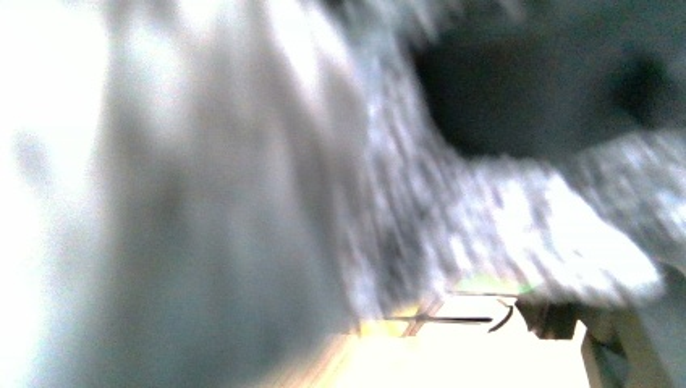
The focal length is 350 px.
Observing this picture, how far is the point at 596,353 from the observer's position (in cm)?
7.5

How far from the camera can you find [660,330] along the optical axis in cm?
5.6

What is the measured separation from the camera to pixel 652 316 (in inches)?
2.26

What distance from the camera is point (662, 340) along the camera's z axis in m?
0.055
